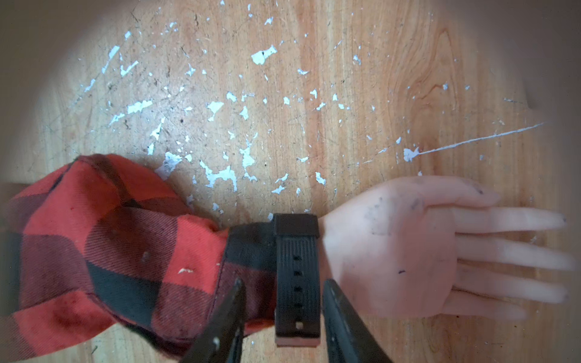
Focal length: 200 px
**Question:** Should the hand be moved left or right to match up with the red-and-black plaid sleeve at pixel (109, 253)?
**Answer:** Left

**Question:** From where the fingers are now, what move reaches the watch at pixel (293, 330)? Give all three directions. Measure in inches.
**Answer:** Right 0.2 inches; down 0.7 inches; back 0.3 inches

**Question:** From the fingertips, how far forward (along the gripper axis) is the red-and-black plaid sleeve at pixel (109, 253) in inches?
**Answer:** 0.5 inches

**Question:** In the wrist cam, what up/down offset separates the end effector's pointing axis from the red-and-black plaid sleeve at pixel (109, 253) in inches?
**Answer:** Up 0.4 inches

